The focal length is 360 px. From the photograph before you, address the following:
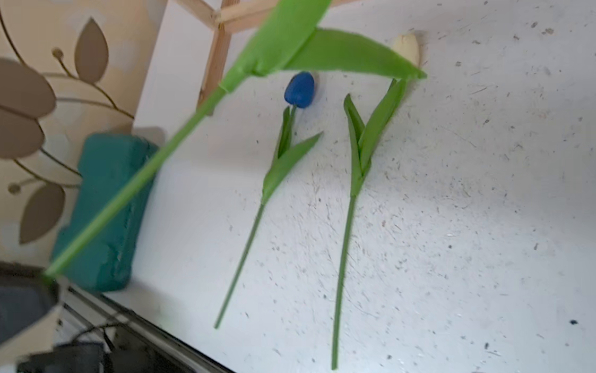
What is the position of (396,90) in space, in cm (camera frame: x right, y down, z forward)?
(10.2, -9.1, 36.3)

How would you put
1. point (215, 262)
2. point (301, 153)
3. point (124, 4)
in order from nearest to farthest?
point (301, 153) < point (215, 262) < point (124, 4)

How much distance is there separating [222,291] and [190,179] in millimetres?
185

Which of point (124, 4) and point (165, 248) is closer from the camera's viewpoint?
point (165, 248)

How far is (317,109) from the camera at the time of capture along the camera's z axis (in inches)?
17.52

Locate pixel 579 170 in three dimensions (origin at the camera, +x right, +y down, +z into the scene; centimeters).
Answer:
(22.0, -1.1, 26.6)

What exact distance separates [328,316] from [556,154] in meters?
0.250

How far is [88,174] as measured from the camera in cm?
68.2

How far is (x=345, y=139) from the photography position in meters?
0.408

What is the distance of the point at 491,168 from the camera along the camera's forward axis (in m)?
0.305

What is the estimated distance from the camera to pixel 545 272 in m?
0.264

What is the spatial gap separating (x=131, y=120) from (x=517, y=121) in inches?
28.62

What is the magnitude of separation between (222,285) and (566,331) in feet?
1.232

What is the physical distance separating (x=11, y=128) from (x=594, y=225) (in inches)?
31.93

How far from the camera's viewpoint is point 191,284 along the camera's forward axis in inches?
20.22

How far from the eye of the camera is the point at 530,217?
0.915 ft

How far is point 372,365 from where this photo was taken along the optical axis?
0.328m

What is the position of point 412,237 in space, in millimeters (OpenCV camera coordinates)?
(110, 46, 334)

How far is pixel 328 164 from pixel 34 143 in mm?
560

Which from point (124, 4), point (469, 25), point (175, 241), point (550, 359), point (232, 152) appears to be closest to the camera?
point (550, 359)

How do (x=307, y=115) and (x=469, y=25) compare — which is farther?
(x=307, y=115)

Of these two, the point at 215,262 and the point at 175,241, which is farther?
the point at 175,241

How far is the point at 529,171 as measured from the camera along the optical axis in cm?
28.7
